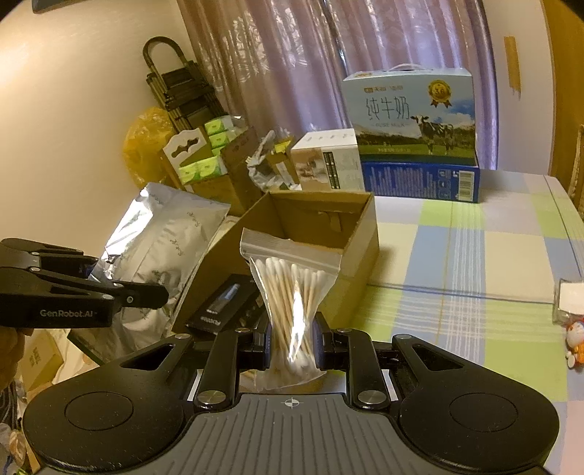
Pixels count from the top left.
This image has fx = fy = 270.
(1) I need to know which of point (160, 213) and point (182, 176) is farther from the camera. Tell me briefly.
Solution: Point (182, 176) is further away.
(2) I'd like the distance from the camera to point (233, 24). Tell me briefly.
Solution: The depth is 1.29 m.
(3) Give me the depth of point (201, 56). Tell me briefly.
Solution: Maybe 1.59 m.
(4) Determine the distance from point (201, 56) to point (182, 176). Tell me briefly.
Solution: About 1.15 m, straight-line.
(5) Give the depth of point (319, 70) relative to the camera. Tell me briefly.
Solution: Around 1.36 m.
